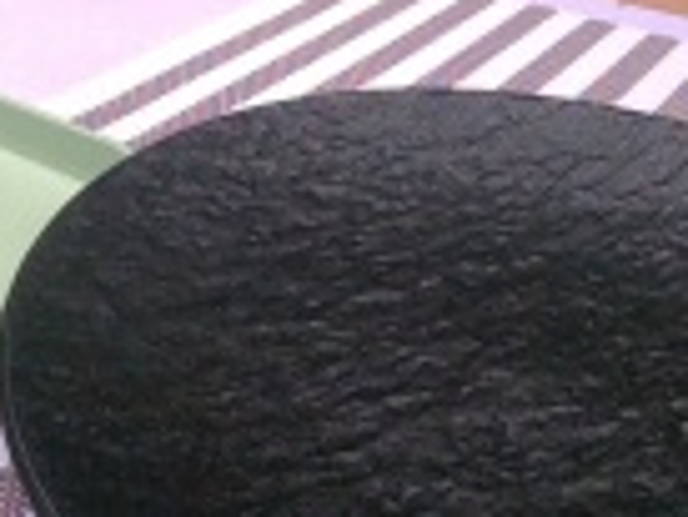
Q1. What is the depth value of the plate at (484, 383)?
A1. About 226 mm

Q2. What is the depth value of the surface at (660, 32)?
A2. About 415 mm

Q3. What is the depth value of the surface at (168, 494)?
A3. About 182 mm

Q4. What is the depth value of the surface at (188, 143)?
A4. About 271 mm

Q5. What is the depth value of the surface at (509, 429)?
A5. About 216 mm

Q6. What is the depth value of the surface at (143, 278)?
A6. About 231 mm

